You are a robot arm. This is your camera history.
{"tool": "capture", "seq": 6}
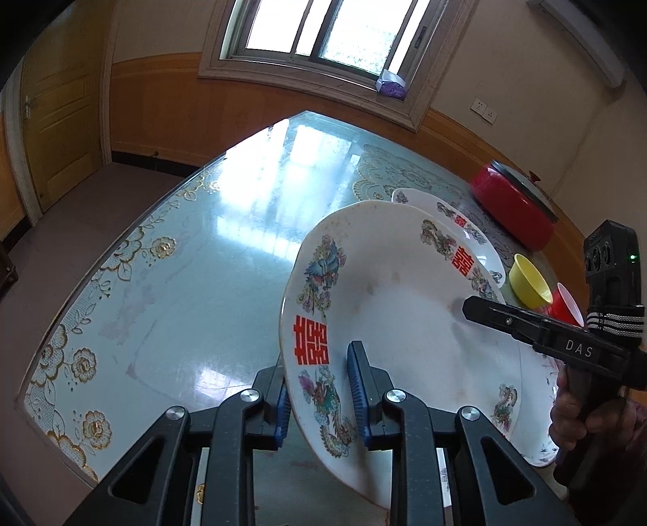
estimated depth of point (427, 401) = 124 mm
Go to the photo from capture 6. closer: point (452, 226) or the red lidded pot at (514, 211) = Point (452, 226)
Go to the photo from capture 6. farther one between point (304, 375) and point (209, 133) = Point (209, 133)
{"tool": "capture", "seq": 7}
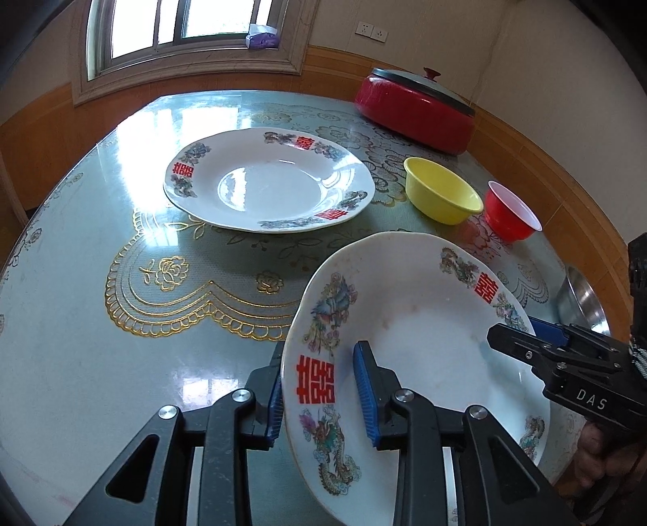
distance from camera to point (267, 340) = 149 mm
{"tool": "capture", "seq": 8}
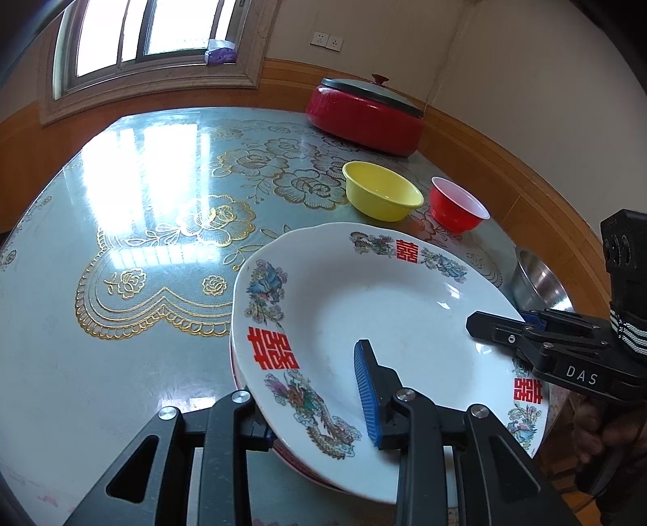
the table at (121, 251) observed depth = 177 mm
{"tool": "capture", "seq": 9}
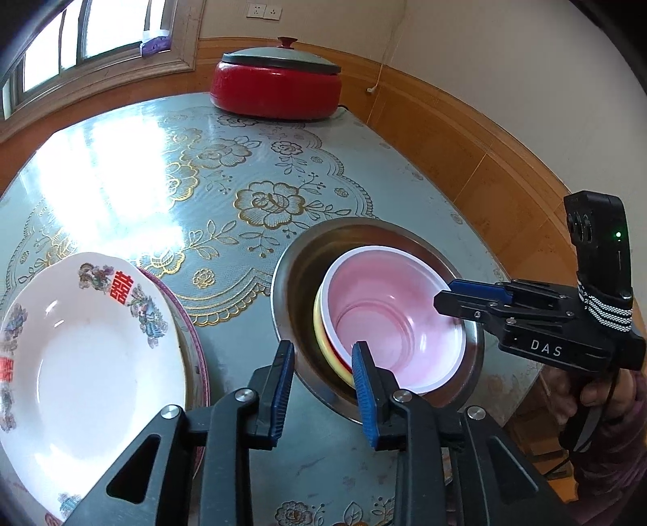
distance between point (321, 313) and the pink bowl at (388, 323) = 81 mm
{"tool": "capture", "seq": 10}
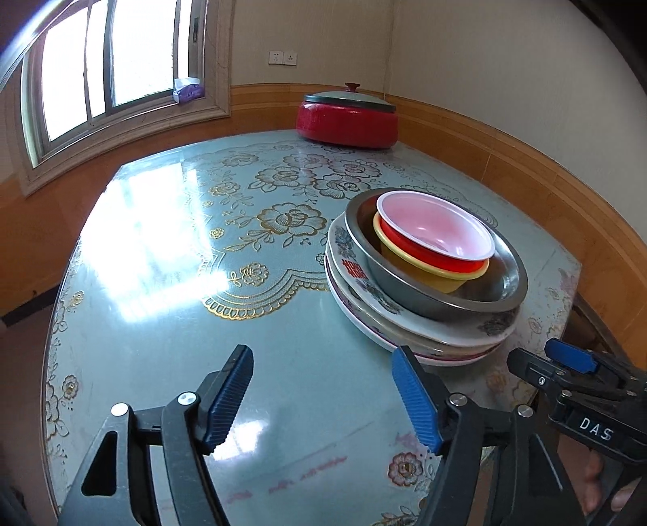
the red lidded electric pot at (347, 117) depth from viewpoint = 574 mm
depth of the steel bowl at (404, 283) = 159 mm
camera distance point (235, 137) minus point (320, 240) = 384 mm
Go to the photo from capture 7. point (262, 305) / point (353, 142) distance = 352 mm
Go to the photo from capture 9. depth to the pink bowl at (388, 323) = 204 mm
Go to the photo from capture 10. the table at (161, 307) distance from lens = 216 mm
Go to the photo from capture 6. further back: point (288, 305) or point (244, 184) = Point (244, 184)
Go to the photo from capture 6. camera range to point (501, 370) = 142 mm
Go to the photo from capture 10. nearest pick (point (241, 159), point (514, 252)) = Point (514, 252)
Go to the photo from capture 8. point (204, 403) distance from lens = 128 mm
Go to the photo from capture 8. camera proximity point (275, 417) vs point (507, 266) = Point (275, 417)
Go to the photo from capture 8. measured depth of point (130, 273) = 167 mm
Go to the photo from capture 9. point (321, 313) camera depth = 149 mm
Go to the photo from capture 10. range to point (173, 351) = 185 mm
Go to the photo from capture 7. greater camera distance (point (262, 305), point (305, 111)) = Point (305, 111)
